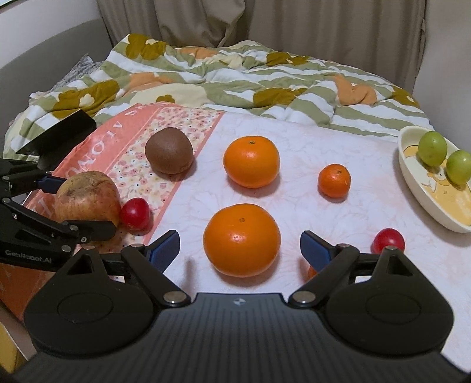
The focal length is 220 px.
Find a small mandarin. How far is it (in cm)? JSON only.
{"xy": [334, 180], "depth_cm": 20.3}
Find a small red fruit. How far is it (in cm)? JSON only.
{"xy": [135, 213], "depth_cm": 18.6}
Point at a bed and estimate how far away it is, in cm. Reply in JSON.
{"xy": [235, 79], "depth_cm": 78.4}
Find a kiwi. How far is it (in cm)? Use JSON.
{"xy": [169, 154], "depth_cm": 22.6}
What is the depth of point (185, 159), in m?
0.232
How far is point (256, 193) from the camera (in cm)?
22.6
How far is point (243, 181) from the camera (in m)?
0.213
